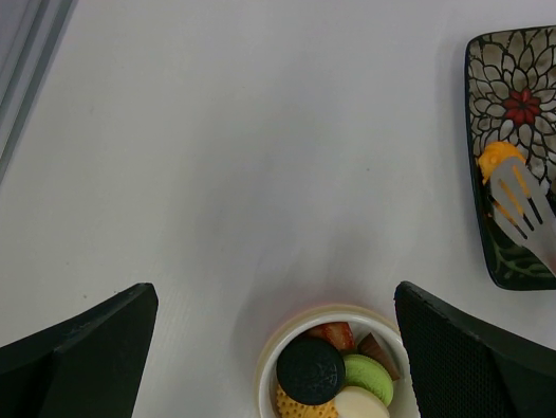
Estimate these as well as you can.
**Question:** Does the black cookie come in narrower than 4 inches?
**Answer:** yes

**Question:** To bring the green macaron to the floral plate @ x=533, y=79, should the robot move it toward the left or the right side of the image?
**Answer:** right

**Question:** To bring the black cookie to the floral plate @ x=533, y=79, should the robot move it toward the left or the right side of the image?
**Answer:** right

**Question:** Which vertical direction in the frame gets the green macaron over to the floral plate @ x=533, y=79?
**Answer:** up

